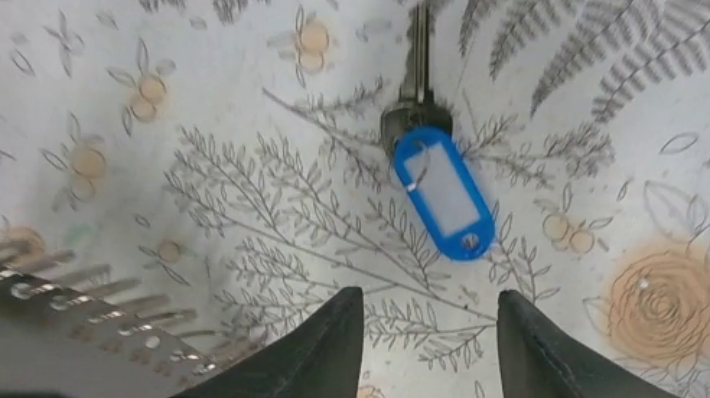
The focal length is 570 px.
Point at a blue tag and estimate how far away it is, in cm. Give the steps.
Pixel: (432, 169)
Endpoints: (411, 132), (478, 256)
Size in the image = √((478 − 411)² + (256 − 132)²) = 141 px
Real size ≈ 4.9 cm
Distance = focal length × real size / size in the image = 570 × 4.9 / 141 = 19.8 cm
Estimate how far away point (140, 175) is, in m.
0.20
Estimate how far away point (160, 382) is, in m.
0.21
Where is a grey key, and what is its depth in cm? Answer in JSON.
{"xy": [416, 110], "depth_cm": 19.2}
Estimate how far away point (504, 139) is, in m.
0.19
